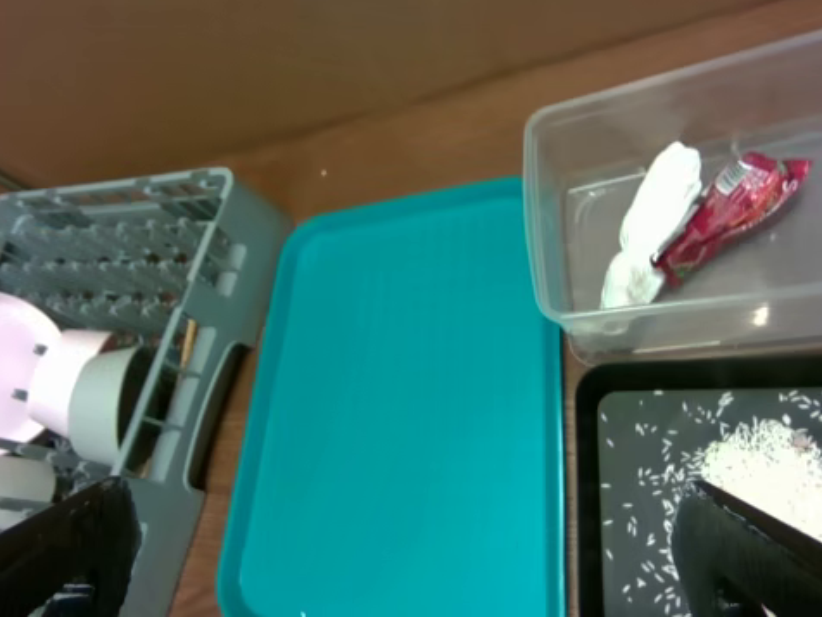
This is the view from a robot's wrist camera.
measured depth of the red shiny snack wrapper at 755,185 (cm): 43.3
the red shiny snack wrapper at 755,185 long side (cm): 13.4
